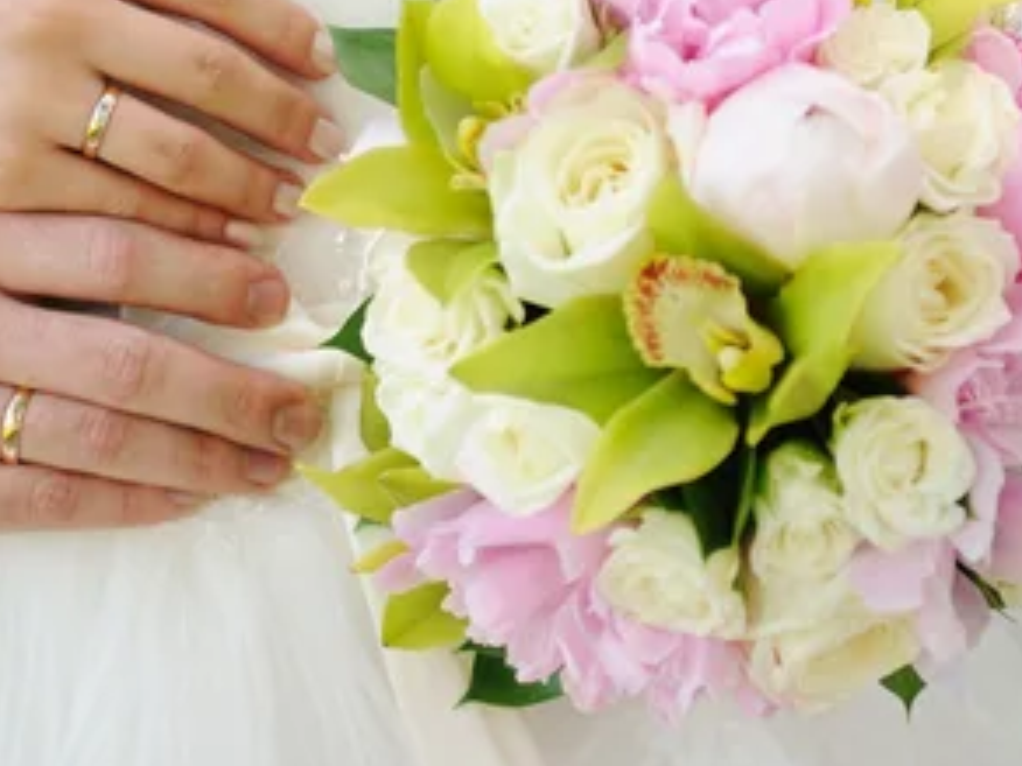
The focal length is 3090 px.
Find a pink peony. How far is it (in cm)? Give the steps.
Location: (554, 606)
Opposite edges: (397, 515), (743, 694)
Apparent span = √((743 − 397)² + (694 − 515)²) = 390 px
Physical span ≈ 10.5 cm
Depth = focal length × physical span ÷ apparent span = 3090 × 10.5 ÷ 390 = 83.2 cm
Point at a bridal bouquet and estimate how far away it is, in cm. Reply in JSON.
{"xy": [740, 295], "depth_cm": 78.4}
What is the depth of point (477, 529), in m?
0.824
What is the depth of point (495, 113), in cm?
83.4
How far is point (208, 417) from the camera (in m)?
0.945
